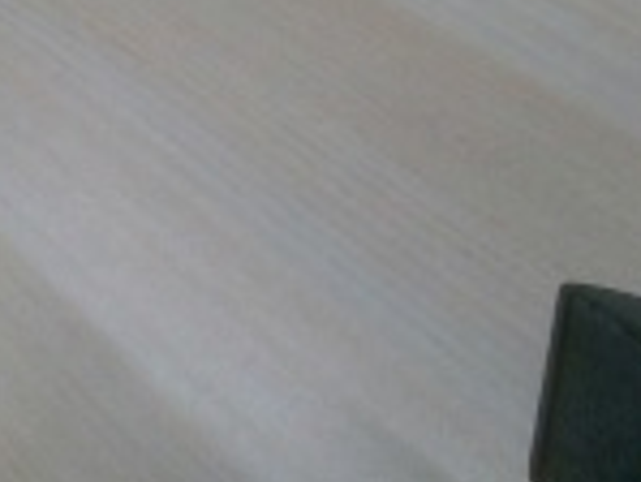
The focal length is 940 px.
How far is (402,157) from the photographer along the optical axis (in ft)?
0.526

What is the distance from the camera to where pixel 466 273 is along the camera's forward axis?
0.149 m

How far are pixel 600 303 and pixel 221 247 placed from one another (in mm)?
70

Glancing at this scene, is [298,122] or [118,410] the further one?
[298,122]

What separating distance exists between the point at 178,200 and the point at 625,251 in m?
0.068

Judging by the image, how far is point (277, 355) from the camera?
14.2 cm

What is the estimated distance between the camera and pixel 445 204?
0.511 feet

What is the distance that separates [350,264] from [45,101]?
64mm

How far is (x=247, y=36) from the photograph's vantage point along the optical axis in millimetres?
175

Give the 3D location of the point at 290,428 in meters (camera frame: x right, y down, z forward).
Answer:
(-0.005, 0.027, 0.136)

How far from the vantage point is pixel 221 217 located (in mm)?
154

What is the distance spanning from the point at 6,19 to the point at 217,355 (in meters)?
0.085

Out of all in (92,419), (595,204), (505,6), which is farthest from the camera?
(505,6)

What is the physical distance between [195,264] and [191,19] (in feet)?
0.175

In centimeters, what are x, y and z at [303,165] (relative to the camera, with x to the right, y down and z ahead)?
(-0.3, -1.2, 15.9)

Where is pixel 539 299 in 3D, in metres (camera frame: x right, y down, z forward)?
(0.031, 0.009, 0.147)

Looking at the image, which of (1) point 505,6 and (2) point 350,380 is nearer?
(2) point 350,380

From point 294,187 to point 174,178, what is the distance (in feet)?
0.066

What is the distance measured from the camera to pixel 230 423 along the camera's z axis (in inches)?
5.35

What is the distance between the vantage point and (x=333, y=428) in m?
0.136

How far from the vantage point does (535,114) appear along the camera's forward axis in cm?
16.5

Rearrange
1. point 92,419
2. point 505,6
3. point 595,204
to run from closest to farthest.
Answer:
point 92,419, point 595,204, point 505,6
